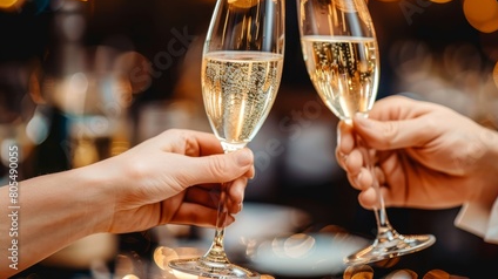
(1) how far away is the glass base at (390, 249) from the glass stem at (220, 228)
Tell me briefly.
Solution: Approximately 13.7 centimeters.
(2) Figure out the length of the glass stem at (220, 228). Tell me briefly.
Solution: It measures roughly 8.0 centimeters.
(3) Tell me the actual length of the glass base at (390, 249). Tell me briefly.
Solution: 7.1 centimeters.
